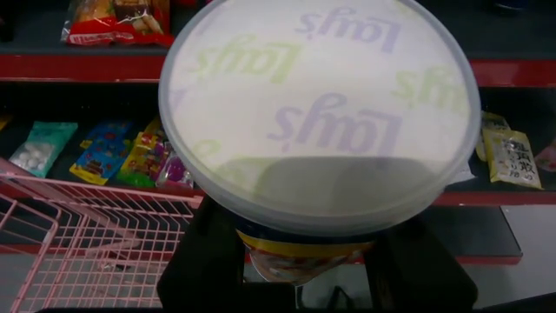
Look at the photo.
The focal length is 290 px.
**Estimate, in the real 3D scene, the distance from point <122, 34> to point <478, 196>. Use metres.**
approx. 0.903 m

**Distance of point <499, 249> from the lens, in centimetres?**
approx. 110.3 cm

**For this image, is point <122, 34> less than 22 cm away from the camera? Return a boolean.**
false

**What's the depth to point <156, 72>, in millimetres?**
approx. 434 mm

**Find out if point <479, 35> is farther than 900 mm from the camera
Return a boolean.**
false

